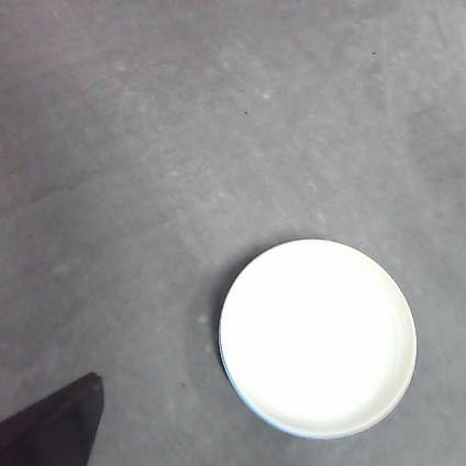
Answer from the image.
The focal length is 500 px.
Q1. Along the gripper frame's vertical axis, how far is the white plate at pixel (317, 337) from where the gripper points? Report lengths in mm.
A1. 183mm down

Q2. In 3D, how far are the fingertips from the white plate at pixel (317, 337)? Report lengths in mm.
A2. 400mm

